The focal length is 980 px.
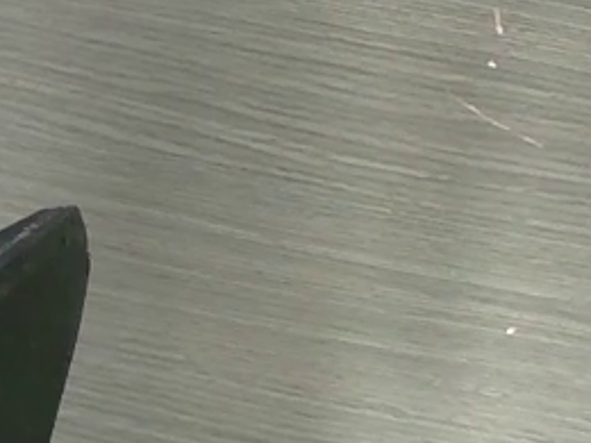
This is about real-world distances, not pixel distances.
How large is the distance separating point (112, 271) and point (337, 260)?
8.5 centimetres

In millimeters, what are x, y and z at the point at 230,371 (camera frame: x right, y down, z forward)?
(-23, 54, 375)

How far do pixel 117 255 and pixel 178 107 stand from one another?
0.060 m

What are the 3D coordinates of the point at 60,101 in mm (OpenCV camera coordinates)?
(-90, -48, 388)

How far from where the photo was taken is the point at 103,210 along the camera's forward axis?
384 mm

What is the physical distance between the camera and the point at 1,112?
390 mm

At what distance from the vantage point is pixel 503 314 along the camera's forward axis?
36.7 cm

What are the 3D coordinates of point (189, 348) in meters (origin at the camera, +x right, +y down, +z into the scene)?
(-0.038, 0.046, 0.377)

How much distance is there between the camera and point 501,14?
37.6 cm

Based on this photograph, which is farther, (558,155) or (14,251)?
(558,155)

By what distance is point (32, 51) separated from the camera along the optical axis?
15.38 inches

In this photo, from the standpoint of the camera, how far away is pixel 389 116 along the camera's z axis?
1.236ft

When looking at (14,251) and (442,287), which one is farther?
(442,287)

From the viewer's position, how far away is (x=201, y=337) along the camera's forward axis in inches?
14.82

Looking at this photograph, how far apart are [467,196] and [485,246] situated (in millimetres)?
20

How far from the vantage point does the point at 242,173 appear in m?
0.380

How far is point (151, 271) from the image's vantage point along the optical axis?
14.96 inches

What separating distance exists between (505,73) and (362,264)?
92mm

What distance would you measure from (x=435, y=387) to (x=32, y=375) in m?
0.253

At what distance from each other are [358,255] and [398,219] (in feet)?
0.068
